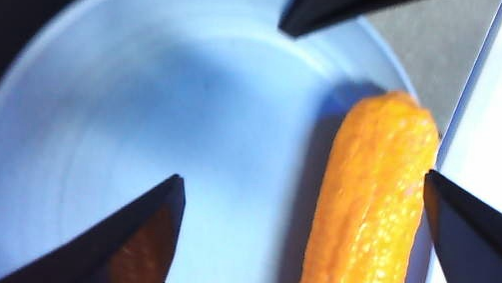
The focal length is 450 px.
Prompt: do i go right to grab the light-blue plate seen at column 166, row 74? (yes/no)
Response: no

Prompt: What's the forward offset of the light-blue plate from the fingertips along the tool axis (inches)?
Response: roughly 4.1 in

